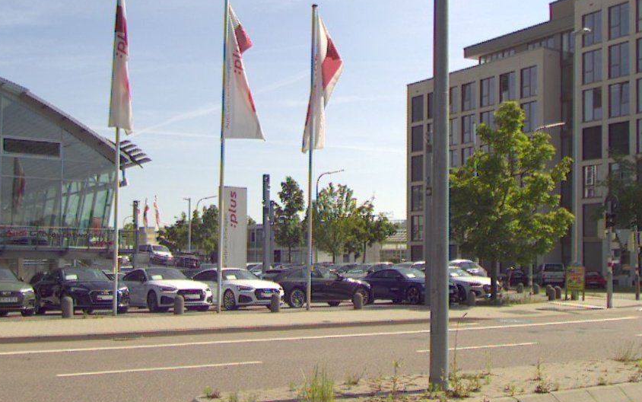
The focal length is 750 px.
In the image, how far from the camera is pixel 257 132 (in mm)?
21232

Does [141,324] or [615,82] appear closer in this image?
[141,324]

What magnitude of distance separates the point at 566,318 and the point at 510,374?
12.1 meters

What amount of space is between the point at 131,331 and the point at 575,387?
9.93 m

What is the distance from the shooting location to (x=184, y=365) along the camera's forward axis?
9382 millimetres

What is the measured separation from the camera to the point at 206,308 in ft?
61.1

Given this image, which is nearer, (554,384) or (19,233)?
(554,384)

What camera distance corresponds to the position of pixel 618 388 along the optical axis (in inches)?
303

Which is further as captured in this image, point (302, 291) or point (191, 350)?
point (302, 291)

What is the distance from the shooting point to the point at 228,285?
23.4m

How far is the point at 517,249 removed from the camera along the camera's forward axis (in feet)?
91.1

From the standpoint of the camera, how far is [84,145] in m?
38.6

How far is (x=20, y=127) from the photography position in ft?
132

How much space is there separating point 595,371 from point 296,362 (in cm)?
356

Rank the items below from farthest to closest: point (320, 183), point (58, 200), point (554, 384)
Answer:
point (320, 183), point (58, 200), point (554, 384)

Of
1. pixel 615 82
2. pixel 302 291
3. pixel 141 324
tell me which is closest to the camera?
pixel 141 324

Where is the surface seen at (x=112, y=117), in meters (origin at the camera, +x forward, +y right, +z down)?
(18.77, -5.34, -2.04)

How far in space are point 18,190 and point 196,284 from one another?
34.9 meters

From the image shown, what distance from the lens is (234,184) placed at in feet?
94.7

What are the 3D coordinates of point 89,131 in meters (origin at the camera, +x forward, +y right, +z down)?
(37.06, -11.75, -3.39)

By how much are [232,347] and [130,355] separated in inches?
81.0

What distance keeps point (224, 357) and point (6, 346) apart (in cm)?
393

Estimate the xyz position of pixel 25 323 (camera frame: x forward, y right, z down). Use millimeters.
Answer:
(14579, -6010, 2386)
